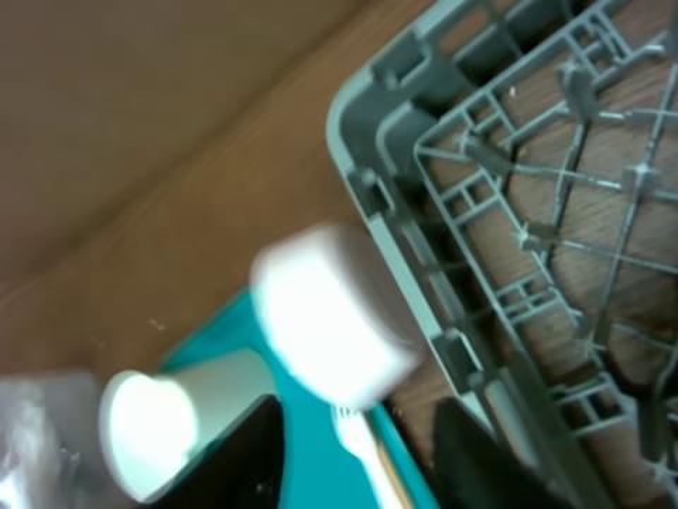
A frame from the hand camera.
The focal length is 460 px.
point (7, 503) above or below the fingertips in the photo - Below.
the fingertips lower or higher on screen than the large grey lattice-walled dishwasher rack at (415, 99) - Lower.
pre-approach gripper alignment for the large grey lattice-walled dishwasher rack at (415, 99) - Right: 3.1 cm / up: 4.2 cm.
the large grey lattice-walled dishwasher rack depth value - 25.8 cm.
